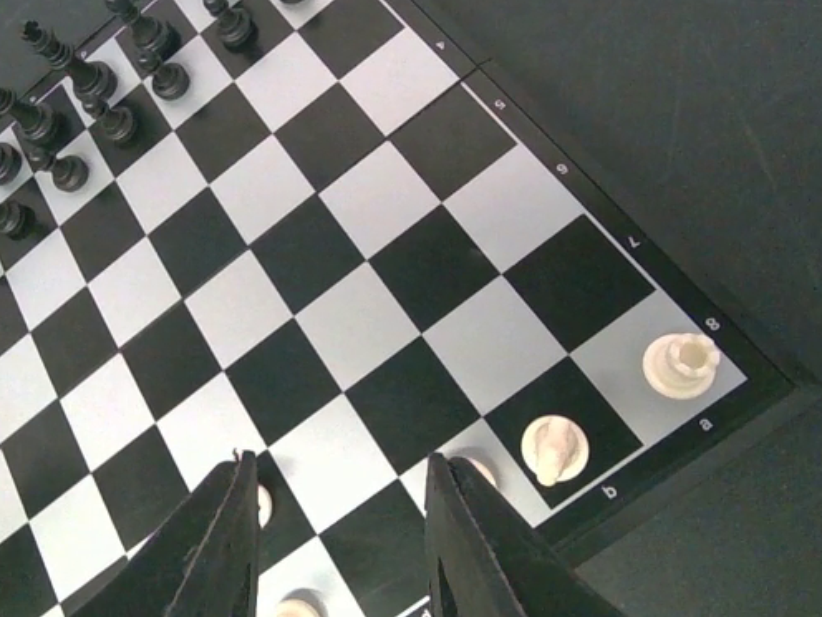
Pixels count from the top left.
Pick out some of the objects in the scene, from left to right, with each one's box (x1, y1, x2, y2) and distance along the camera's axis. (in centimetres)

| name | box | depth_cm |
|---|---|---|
| black chess piece | [22, 20, 118, 100] | 27.2 |
| black chess piece | [28, 148, 89, 192] | 26.7 |
| black chess piece | [83, 96, 138, 146] | 26.4 |
| black chess piece | [138, 51, 191, 101] | 26.1 |
| white chess piece | [522, 415, 590, 486] | 17.4 |
| white chess piece | [643, 333, 721, 400] | 15.7 |

